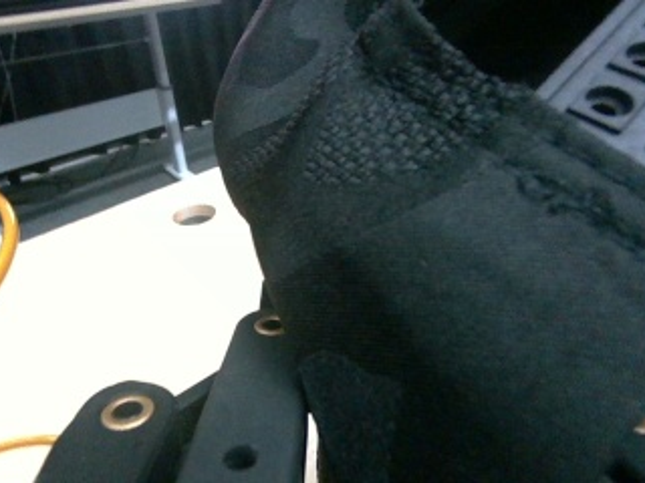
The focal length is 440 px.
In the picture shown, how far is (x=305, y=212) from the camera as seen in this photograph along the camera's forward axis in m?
0.07

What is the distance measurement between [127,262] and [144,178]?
1670 millimetres

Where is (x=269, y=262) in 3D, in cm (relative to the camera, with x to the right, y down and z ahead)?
(-0.9, 0.4, 7.4)

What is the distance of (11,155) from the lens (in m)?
1.45

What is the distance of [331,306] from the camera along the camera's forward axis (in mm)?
66

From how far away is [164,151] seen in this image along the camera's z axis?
2133mm

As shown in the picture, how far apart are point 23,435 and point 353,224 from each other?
0.31 meters

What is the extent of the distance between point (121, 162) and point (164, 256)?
6.100ft

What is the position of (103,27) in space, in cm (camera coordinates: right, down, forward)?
(-88.6, -87.0, 169.8)

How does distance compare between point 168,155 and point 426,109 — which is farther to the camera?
point 168,155

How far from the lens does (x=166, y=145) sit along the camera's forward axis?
218.1 centimetres

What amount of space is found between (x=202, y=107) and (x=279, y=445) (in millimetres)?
2463

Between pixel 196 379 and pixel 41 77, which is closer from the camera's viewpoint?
pixel 196 379

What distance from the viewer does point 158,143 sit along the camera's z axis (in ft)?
7.17

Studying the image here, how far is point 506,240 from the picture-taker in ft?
0.19

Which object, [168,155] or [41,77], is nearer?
[41,77]

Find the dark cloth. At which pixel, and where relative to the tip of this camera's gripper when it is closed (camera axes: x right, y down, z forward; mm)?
(466, 250), offset (18, -7, -57)

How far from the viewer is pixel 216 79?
2.29m
